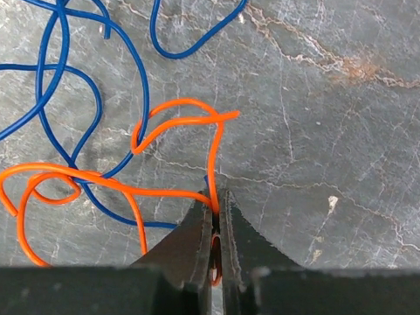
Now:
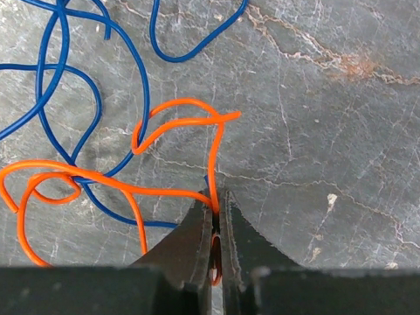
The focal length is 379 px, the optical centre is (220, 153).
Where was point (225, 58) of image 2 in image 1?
[228, 60]
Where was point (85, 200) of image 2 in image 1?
[86, 201]
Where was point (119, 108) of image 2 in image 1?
[121, 109]
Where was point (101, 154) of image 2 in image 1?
[103, 155]
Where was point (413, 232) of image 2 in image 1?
[413, 234]
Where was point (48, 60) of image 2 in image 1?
[50, 60]
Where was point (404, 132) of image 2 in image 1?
[405, 135]
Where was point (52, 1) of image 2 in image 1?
[54, 1]
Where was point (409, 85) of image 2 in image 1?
[410, 88]
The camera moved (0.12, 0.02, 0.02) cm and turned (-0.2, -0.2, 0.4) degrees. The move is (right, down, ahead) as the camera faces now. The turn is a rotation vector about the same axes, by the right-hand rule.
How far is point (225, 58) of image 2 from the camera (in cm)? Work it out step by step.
Match in image 1: (228, 60)
Lens distortion: small
Corrected for the turn = (228, 60) rotated by (0.2, 0.2, -0.4) degrees = (229, 59)
Disparity in x = 229 - 225 = 4 px, too small to triangulate
Estimated depth ≈ 14.3 cm
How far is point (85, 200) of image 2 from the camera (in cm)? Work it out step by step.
Match in image 1: (86, 201)
Lens distortion: small
Corrected for the turn = (86, 201) rotated by (0.2, 0.2, -0.4) degrees = (88, 201)
Disparity in x = 88 - 85 = 3 px, too small to triangulate
Estimated depth ≈ 14.8 cm
